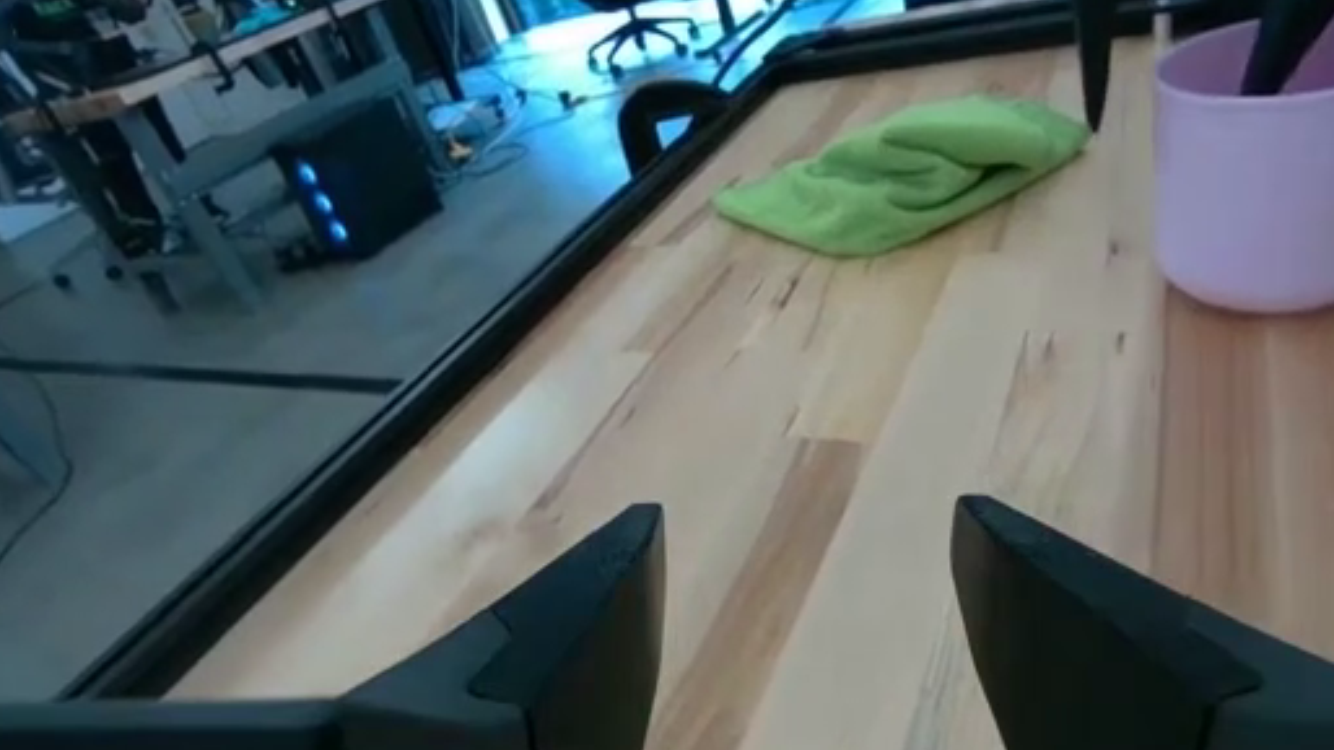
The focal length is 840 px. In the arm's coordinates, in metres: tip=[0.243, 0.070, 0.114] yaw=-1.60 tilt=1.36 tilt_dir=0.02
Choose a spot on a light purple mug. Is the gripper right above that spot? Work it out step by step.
Light purple mug: pixel (1293, 169)
Where the gripper would land: below the image
Error right in the image ≈ 0.172 m
Error up in the image ≈ 0.193 m
Image right, in the arm's axes = (cos(yaw), sin(yaw)) = (cos(-1.60), sin(-1.60)) = (-0.029, -1.000)
Image up, in the arm's axes = (-sin(yaw), cos(yaw)) = (1.000, -0.029)
Move = error right × image right + error up × image up = 0.172 × (-0.029, -1.000) + 0.193 × (1.000, -0.029) = (0.188, -0.178) m
Target = tip + move = (0.243, 0.070) + (0.188, -0.178) = (0.431, -0.108) m
Distance to move = √(0.188² + (-0.178)²) = 0.259 m
Lined up (within 0.02 m)? 0.259 ≥ 0.02, so no
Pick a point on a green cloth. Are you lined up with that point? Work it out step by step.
Green cloth: pixel (958, 151)
Where the gripper would land: below the image
Error right in the image ≈ 0.095 m
Error up in the image ≈ 0.354 m
Image right, in the arm's axes = (cos(yaw), sin(yaw)) = (cos(-1.60), sin(-1.60)) = (-0.029, -1.000)
Image up, in the arm's axes = (-sin(yaw), cos(yaw)) = (1.000, -0.029)
Move = error right × image right + error up × image up = 0.095 × (-0.029, -1.000) + 0.354 × (1.000, -0.029) = (0.351, -0.105) m
Target = tip + move = (0.243, 0.070) + (0.351, -0.105) = (0.594, -0.035) m
Distance to move = √(0.351² + (-0.105)²) = 0.366 m
Lined up (within 0.02 m)? 0.366 ≥ 0.02, so no
